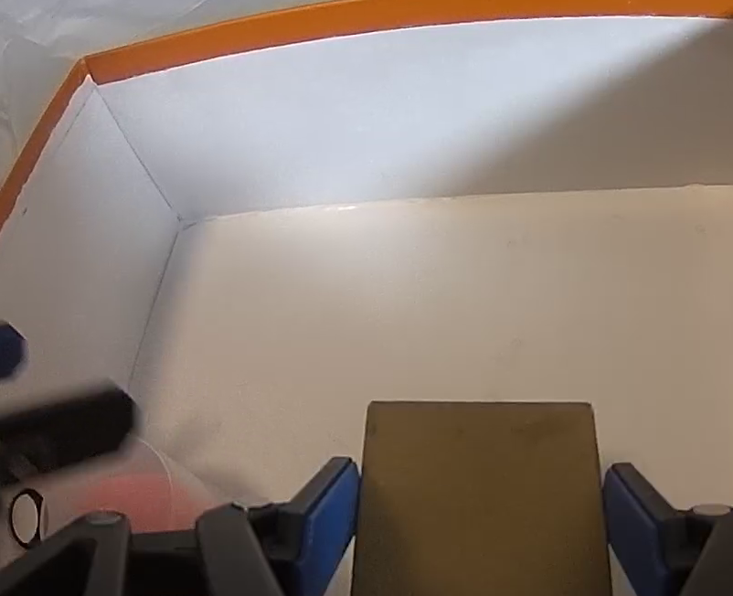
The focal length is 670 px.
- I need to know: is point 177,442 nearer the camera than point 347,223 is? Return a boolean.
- true
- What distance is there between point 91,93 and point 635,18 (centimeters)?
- 25cm
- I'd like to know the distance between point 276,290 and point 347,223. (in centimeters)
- 5cm
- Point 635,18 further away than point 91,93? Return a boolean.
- false
